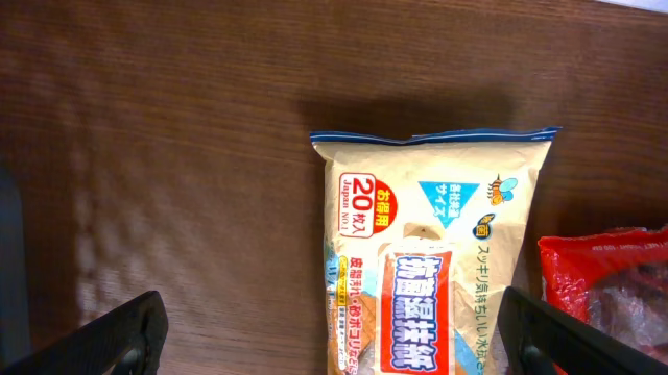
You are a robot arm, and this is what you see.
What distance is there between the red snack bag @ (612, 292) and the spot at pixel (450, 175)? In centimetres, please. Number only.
11.7
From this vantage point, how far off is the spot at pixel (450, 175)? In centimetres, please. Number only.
19.0
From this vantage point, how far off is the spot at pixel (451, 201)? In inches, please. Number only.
7.6
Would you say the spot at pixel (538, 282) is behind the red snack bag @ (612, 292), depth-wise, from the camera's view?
yes
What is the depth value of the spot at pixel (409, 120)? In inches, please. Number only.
8.5
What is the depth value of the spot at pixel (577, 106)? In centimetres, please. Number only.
20.5
